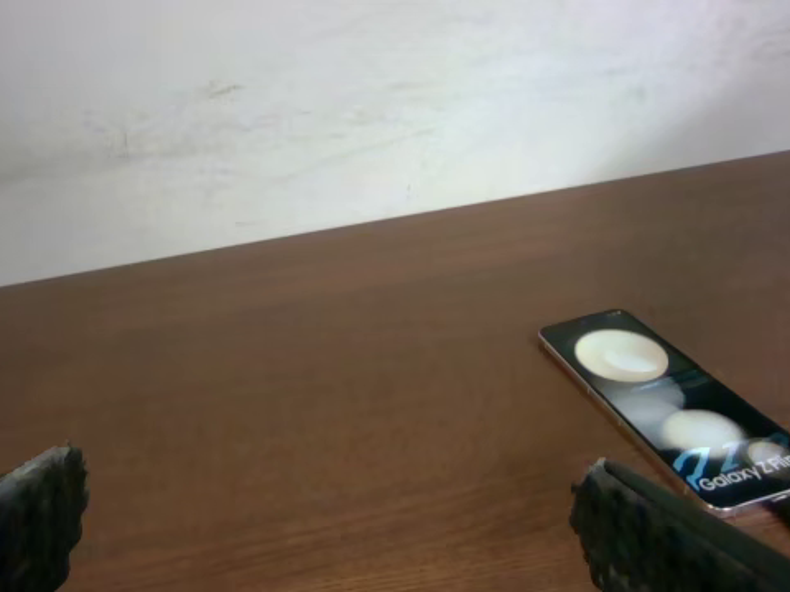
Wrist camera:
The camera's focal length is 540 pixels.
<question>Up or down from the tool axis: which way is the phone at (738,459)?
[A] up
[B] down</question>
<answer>B</answer>
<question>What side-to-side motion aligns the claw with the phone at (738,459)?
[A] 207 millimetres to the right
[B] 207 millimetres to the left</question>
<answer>A</answer>
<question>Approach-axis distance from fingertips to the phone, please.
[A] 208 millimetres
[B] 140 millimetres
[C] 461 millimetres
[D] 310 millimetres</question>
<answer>B</answer>
